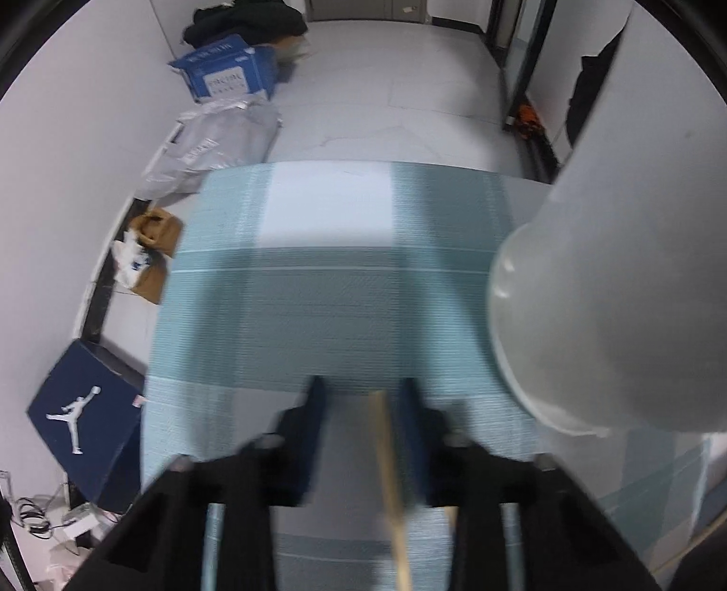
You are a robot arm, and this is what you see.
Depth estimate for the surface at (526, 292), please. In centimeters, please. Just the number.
9.9

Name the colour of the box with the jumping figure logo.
Dark navy blue

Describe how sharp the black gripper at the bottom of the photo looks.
The black gripper looks blurry and out of focus.

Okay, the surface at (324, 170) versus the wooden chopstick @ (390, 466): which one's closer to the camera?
wooden chopstick @ (390, 466)

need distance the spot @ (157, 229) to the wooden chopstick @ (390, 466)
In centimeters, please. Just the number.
75.3

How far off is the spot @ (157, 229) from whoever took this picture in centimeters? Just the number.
59.0

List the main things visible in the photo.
A checked cloth, a large pale rounded object, black gripper fingers, a thin light-coloured stick, boxes, a plastic bag and a tiled floor are in view.

